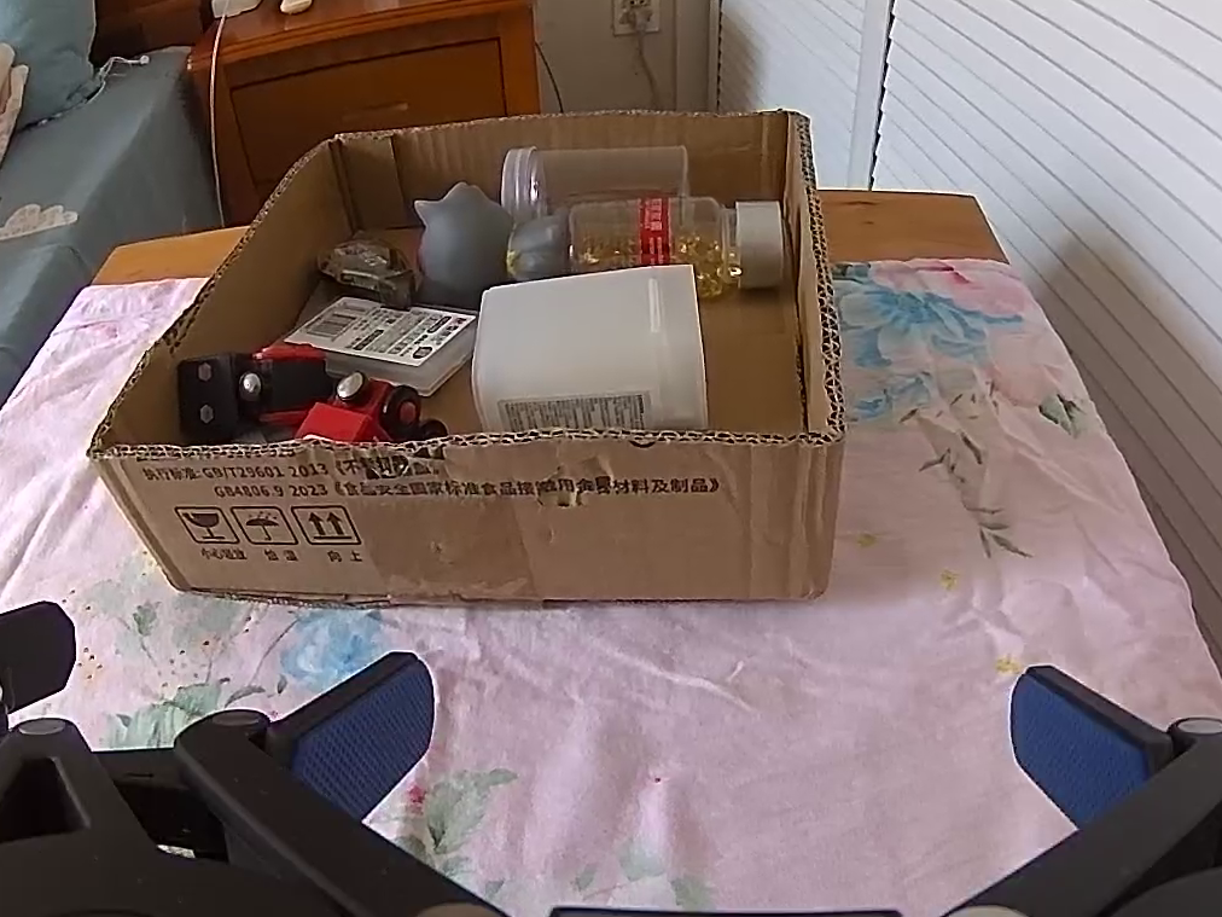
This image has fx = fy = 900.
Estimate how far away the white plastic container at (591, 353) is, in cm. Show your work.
Physical size: about 8.2 cm
Opposite edges: (474, 360), (702, 346)
Size in pixels = sqrt((702 - 474)^2 + (360 - 346)^2) = 228 px
Depth = focal length * physical size / size in pixels = 900 * 8.2 / 228 = 32.4 cm
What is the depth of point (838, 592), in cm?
30.8
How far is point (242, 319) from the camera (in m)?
0.348
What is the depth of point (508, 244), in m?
0.376
